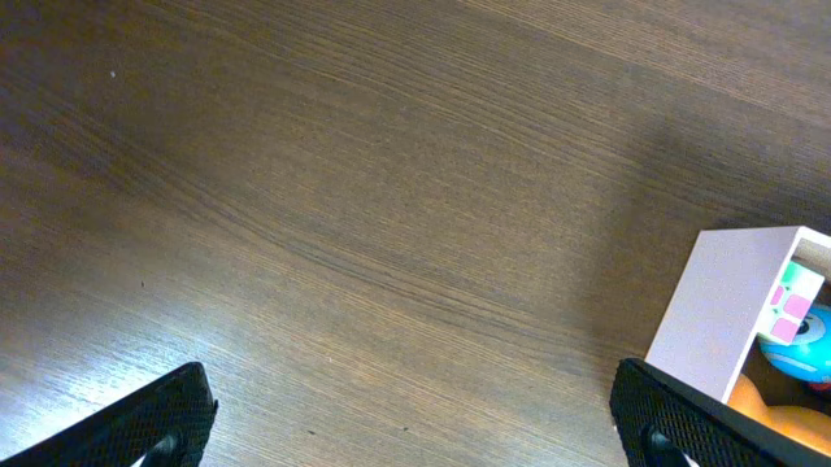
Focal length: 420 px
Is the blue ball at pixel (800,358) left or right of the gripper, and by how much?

Something like 11.1in right.

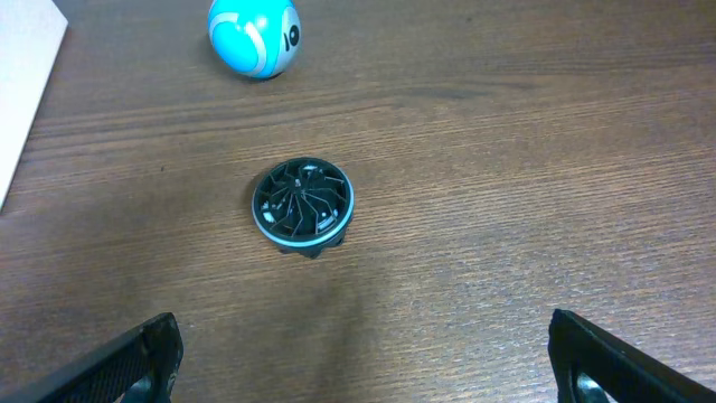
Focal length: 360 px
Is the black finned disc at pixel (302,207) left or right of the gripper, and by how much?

Something like 1.1in left.

